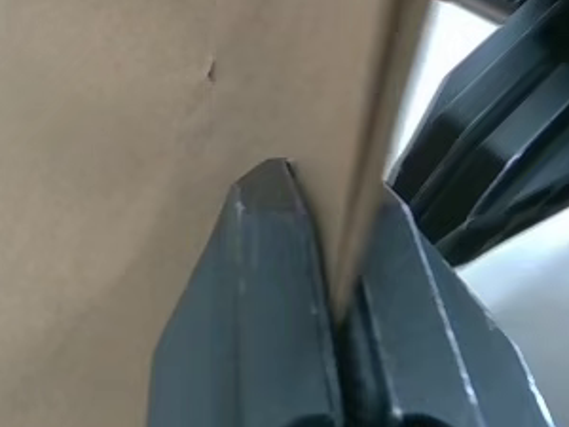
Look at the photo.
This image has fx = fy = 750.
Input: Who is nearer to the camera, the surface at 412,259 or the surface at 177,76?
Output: The surface at 412,259.
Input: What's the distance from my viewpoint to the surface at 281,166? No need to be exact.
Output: 8 cm.
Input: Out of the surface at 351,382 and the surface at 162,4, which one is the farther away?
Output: The surface at 162,4.
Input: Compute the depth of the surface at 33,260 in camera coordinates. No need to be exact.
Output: 12 cm.
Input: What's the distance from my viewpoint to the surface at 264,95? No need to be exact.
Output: 9 cm.
